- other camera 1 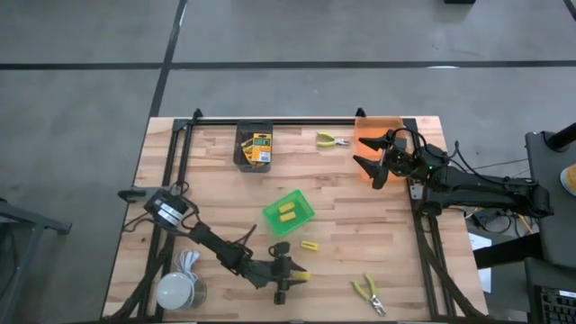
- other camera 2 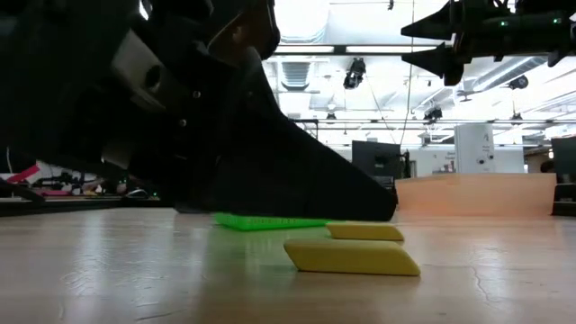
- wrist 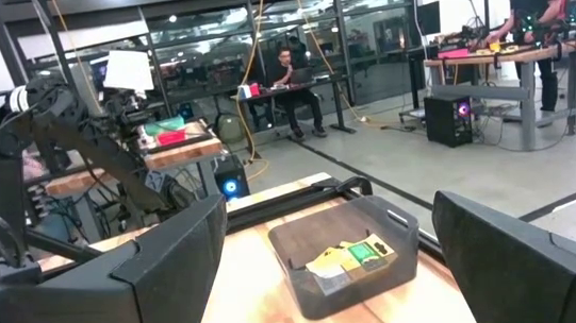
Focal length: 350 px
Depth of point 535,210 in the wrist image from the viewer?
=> 1.91 m
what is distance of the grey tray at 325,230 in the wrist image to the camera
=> 0.58 m
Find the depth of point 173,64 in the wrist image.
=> 4.31 m
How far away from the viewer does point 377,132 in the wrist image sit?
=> 4.15 m
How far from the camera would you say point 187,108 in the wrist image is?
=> 4.40 m
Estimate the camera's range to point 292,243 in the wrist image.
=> 0.55 m
